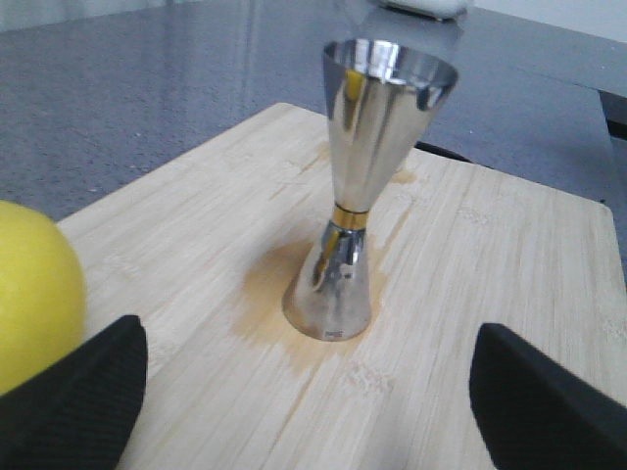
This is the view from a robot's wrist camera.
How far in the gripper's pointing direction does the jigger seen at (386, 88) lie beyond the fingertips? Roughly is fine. 5 cm
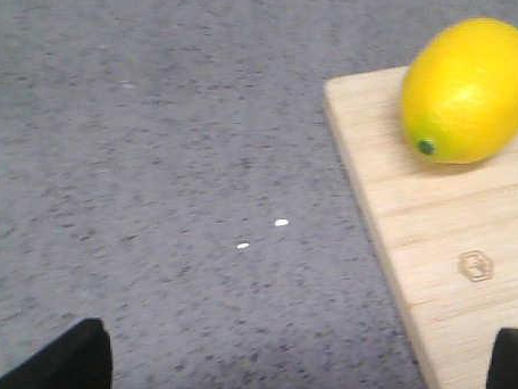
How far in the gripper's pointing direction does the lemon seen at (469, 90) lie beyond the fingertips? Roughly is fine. 16 cm
